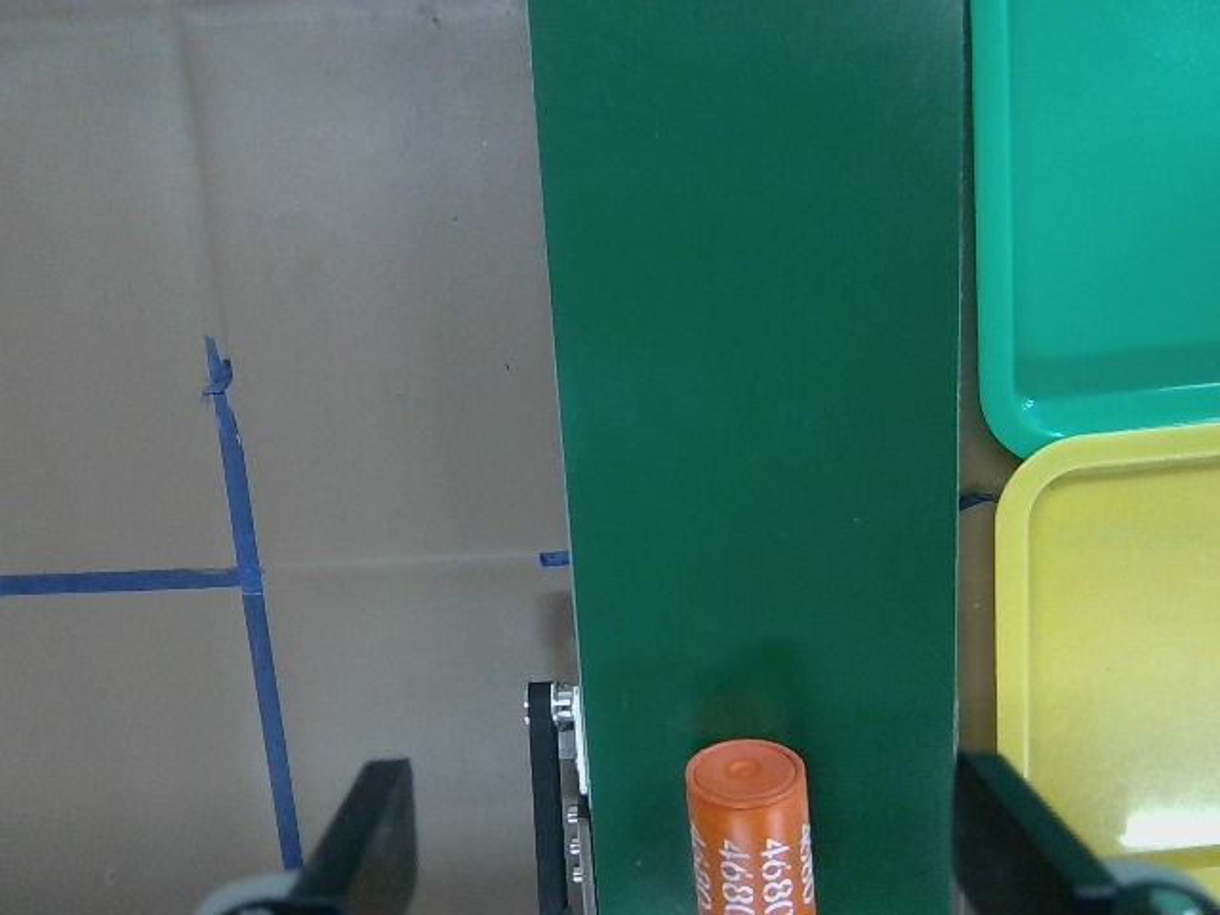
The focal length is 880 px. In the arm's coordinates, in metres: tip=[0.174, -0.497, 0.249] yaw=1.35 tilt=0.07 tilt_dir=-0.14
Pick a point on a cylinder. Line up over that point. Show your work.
Cylinder: pixel (748, 795)
Where the gripper would land: (644, 536)
Error right in the picture ≈ 0.034 m
Error up in the picture ≈ -0.085 m
Picture right, in the arm's axes = (cos(yaw), sin(yaw)) = (cos(1.35), sin(1.35)) = (0.219, 0.976)
Picture up, in the arm's axes = (-sin(yaw), cos(yaw)) = (-0.976, 0.219)
Move = error right × picture right + error up × picture up = 0.034 × (0.219, 0.976) + (-0.085) × (-0.976, 0.219) = (0.090, 0.015) m
Goal = tip + move = (0.174, -0.497) + (0.090, 0.015) = (0.264, -0.482) m
Length of the move = √(0.090² + 0.015²) = 0.091 m
Lined up already (within 0.02 m)? 0.091 ≥ 0.02, so no
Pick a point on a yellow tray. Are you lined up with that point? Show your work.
Yellow tray: pixel (1108, 523)
Where the gripper would land: (644, 536)
Error right in the picture ≈ 0.215 m
Error up in the picture ≈ -0.014 m
Picture right, in the arm's axes = (cos(yaw), sin(yaw)) = (cos(1.35), sin(1.35)) = (0.219, 0.976)
Picture up, in the arm's axes = (-sin(yaw), cos(yaw)) = (-0.976, 0.219)
Move = error right × picture right + error up × picture up = 0.215 × (0.219, 0.976) + (-0.014) × (-0.976, 0.219) = (0.061, 0.207) m
Goal = tip + move = (0.174, -0.497) + (0.061, 0.207) = (0.235, -0.290) m
Length of the move = √(0.061² + 0.207²) = 0.216 m
Lined up (within 0.02 m)? 0.216 ≥ 0.02, so no
